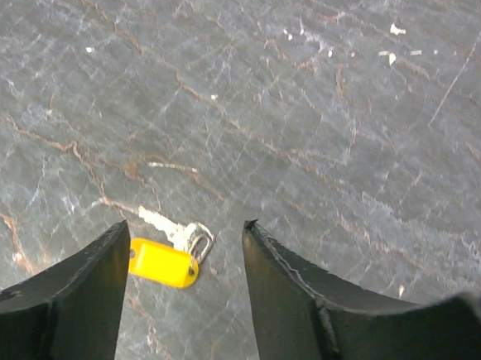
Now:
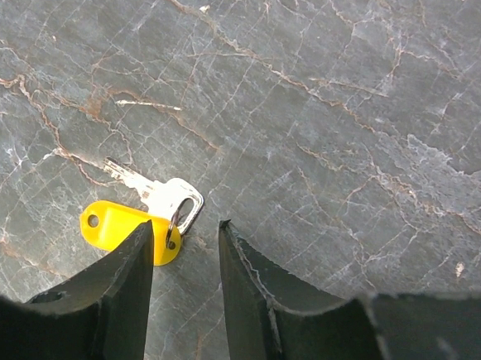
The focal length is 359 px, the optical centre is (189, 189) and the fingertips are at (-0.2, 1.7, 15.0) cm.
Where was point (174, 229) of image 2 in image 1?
[194, 260]
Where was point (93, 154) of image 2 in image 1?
[131, 203]
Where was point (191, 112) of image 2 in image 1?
[205, 172]
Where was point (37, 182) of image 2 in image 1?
[86, 223]
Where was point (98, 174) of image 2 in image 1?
[134, 218]
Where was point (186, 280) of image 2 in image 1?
[202, 300]
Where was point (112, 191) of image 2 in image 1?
[145, 232]
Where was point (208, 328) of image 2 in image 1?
[218, 335]
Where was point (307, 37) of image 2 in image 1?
[289, 121]
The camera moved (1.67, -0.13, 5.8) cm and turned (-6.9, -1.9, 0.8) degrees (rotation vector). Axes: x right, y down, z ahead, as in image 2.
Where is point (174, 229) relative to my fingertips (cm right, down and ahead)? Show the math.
In image 1: (194, 260)
Lens distortion: small
Without the rotation = (194, 260) rotated by (6.9, 1.9, -0.8) degrees = (206, 216)
Disparity in x = 206 - 174 = 32 px
Pixels from centre = 206 - 189 = 17 px
Depth = (focal length * move right - pixels from centre * move ahead) / disparity = (359 * 1.67 - 17 * 5.8) / 32 = (599.53 - 98.6) / 32 = 500.93 / 32 = 15.7 cm
Right of the camera = (x - centre x) * depth / focal length = (174 - 189) * 15.7 / 359 = -0.7 cm
Down from the camera = (y - centre y) * depth / focal length = (229 - 189) * 15.7 / 359 = 1.7 cm
From the fingertips = (right, down, depth) - fingertips = (-0.7, 1.7, 15.7) - (-0.2, 1.7, 15.0) = (-0.5, 0.0, 0.7) cm
Between the fingers? yes
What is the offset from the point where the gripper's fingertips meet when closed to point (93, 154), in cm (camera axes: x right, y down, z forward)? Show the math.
In image 1: (131, 203)
Lens distortion: small
Without the rotation = (131, 203) rotated by (6.9, 1.9, -0.8) degrees = (143, 160)
Disparity in x = 143 - 93 = 50 px
Pixels from centre = 143 - 189 = -46 px
Depth = (focal length * move right - pixels from centre * move ahead) / disparity = (359 * 1.67 - (-46) * 5.8) / 50 = (599.53 - (-266.8)) / 50 = 866.33 / 50 = 17.3 cm
Right of the camera = (x - centre x) * depth / focal length = (93 - 189) * 17.3 / 359 = -4.6 cm
Down from the camera = (y - centre y) * depth / focal length = (154 - 189) * 17.3 / 359 = -1.7 cm
From the fingertips = (right, down, depth) - fingertips = (-4.6, -1.7, 17.3) - (-0.2, 1.7, 15.0) = (-4.4, -3.4, 2.3) cm
Between the fingers? no
